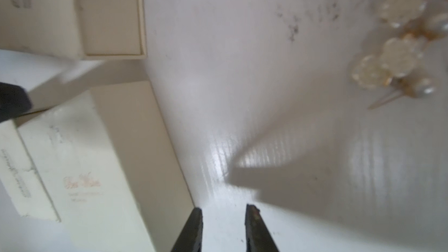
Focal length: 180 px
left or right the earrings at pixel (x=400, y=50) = right
